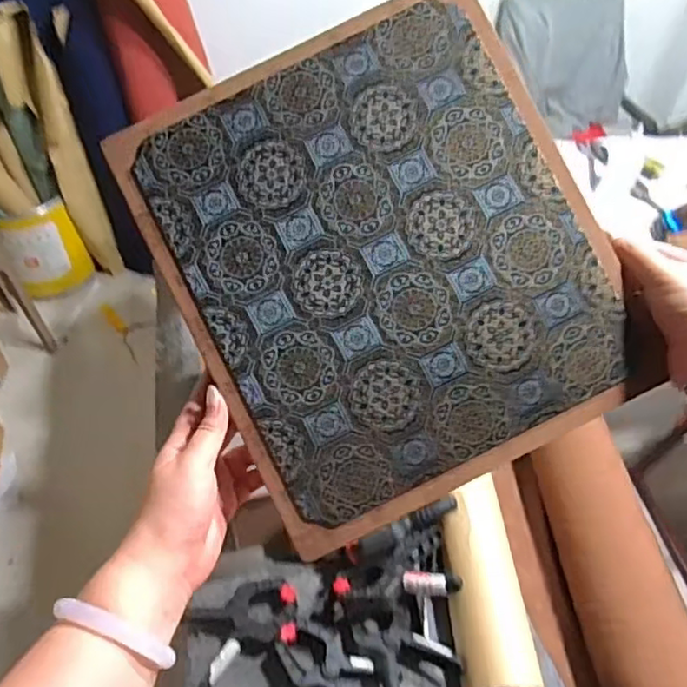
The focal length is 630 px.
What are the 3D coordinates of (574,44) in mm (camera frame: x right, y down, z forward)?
(790, -1019, 2171)

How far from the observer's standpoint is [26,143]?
1923 mm

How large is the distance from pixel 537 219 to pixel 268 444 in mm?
265

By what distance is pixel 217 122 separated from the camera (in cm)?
49.4

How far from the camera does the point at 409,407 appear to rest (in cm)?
46.7

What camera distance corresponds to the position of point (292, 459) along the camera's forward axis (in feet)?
1.529

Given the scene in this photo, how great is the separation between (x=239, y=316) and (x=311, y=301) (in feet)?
0.183

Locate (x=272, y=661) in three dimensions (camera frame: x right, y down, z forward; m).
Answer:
(-0.095, 0.425, 0.824)

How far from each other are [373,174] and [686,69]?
93.17 inches

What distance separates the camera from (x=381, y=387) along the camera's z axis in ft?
1.538

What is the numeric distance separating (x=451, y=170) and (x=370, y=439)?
0.214 metres

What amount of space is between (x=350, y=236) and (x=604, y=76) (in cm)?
219.3

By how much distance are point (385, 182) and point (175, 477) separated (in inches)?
10.50

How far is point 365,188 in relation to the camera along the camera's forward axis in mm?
484

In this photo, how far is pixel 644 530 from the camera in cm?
84.9

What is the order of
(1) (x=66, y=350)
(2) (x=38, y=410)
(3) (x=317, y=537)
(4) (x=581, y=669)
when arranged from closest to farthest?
(3) (x=317, y=537)
(4) (x=581, y=669)
(2) (x=38, y=410)
(1) (x=66, y=350)

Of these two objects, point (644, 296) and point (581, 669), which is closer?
point (644, 296)

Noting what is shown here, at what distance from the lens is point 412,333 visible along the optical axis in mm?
471

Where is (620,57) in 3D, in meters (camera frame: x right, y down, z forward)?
(0.988, -1.016, 2.258)

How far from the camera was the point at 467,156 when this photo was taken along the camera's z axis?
0.487m

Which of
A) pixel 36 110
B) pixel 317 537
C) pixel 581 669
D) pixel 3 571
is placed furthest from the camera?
pixel 36 110

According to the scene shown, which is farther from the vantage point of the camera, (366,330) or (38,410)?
(38,410)

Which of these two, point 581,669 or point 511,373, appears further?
point 581,669
